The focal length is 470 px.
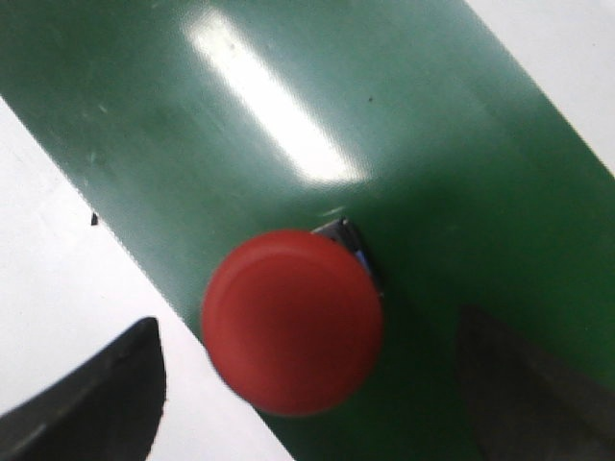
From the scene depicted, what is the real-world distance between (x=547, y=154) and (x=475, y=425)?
0.098 meters

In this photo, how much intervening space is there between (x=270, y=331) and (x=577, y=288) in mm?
120

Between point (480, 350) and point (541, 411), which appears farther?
point (480, 350)

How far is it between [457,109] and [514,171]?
28mm

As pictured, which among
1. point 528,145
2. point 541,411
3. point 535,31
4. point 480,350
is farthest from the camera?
point 535,31

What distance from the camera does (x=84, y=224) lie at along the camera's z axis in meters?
0.256

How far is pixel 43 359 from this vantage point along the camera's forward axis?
0.260 metres

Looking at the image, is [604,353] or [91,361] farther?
[604,353]

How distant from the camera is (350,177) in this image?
16.8 cm

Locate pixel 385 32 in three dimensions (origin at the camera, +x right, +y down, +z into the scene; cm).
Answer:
(2.8, -6.5, 16.5)

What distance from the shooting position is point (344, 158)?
6.62 inches

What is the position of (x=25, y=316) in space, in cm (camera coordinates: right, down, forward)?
(-15.2, 5.3, 26.0)

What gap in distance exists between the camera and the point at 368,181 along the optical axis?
6.60 inches

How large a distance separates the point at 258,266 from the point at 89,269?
19.3cm

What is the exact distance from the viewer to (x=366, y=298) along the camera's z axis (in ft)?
0.315

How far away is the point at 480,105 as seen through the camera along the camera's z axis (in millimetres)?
163

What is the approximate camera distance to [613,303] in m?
0.161

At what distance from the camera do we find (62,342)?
0.258m

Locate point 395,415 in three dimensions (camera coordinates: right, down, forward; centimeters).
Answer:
(3.2, 7.0, 17.0)

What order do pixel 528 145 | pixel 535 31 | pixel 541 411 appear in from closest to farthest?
pixel 541 411 < pixel 528 145 < pixel 535 31

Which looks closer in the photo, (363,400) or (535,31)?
(363,400)

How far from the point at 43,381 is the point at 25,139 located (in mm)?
132

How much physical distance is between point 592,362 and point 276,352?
0.126 m
